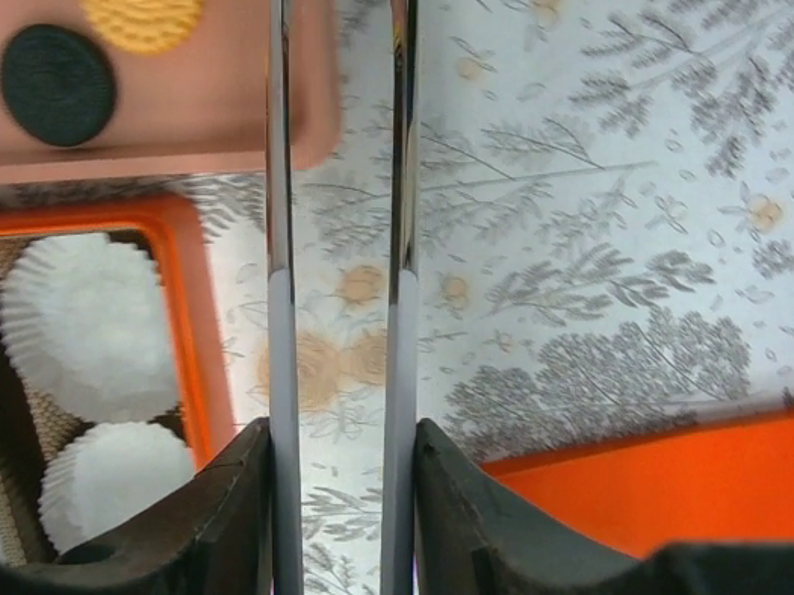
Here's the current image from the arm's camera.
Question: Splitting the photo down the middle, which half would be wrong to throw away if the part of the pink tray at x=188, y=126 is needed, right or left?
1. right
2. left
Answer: 2.

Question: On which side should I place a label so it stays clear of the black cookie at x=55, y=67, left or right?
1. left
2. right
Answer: 2.

